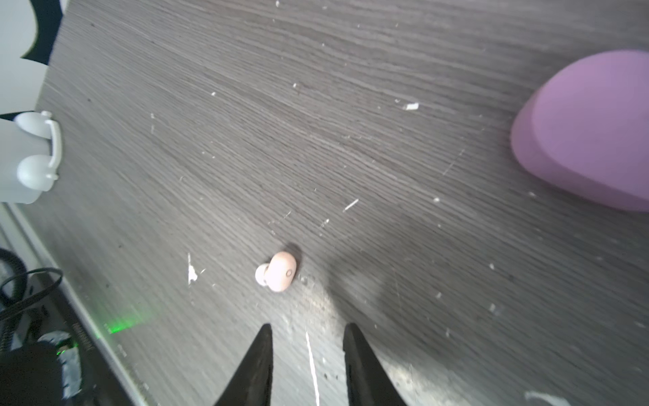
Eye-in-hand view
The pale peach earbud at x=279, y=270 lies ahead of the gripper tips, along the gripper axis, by 0.037m.
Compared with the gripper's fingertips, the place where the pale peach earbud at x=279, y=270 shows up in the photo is higher.
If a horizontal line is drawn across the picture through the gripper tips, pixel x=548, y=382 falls below it.
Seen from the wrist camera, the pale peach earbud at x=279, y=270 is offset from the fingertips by 0.016m to the left.
